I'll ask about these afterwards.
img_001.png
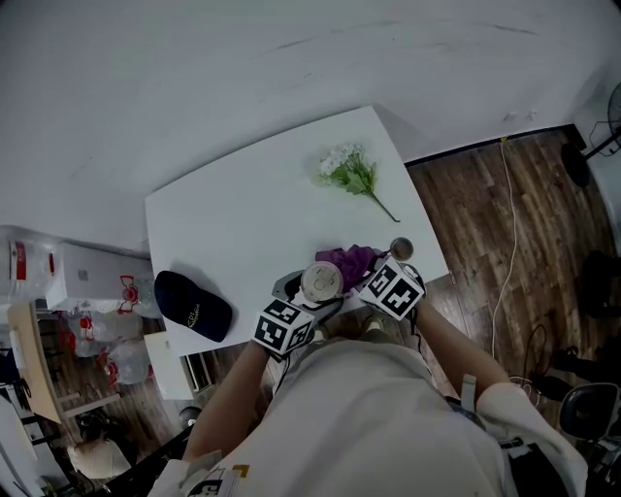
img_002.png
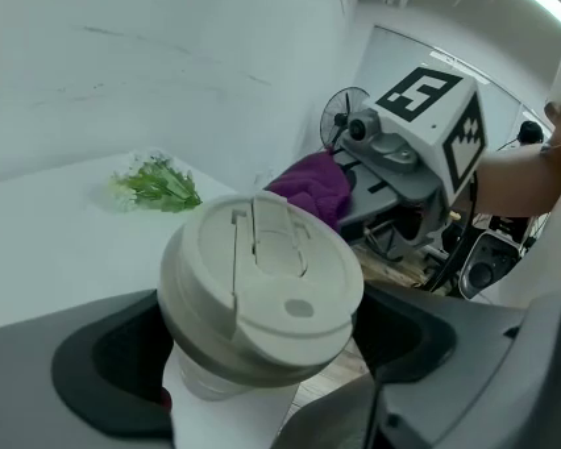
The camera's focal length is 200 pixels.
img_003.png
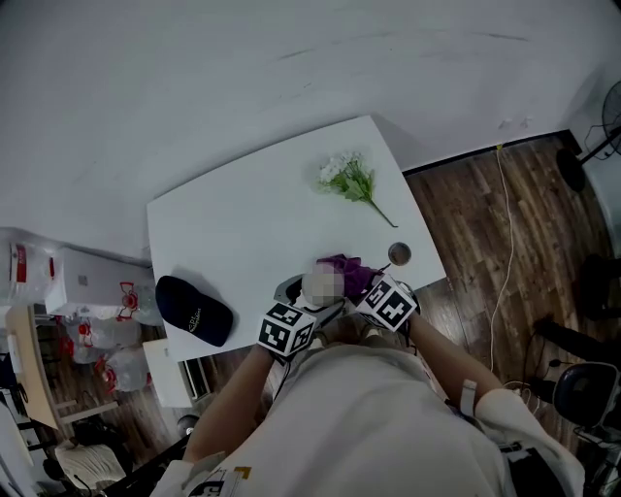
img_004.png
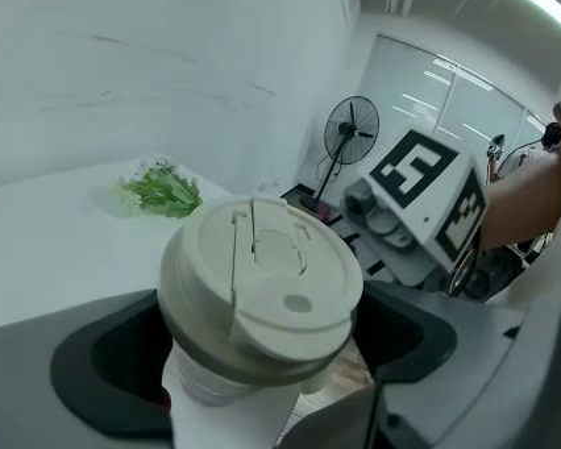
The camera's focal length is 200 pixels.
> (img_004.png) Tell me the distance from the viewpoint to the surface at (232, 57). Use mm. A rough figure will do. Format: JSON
{"result_mm": 580}
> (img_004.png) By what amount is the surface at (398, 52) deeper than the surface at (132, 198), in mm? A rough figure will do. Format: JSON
{"result_mm": 1393}
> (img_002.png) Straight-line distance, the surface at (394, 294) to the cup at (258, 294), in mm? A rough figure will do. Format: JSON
{"result_mm": 65}
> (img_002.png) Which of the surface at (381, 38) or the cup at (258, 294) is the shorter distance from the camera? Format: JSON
{"result": "cup at (258, 294)"}
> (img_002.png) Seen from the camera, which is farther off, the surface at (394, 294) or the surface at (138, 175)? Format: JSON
{"result": "surface at (138, 175)"}
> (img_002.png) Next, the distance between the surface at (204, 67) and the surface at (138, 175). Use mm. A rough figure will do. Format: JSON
{"result_mm": 523}
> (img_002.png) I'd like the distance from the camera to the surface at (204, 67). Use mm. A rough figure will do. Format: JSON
{"result_mm": 528}
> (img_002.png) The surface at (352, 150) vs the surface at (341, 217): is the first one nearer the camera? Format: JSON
{"result": false}
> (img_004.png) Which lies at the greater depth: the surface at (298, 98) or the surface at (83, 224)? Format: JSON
{"result": "surface at (298, 98)"}
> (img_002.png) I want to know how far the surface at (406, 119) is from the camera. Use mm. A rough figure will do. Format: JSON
{"result_mm": 115}
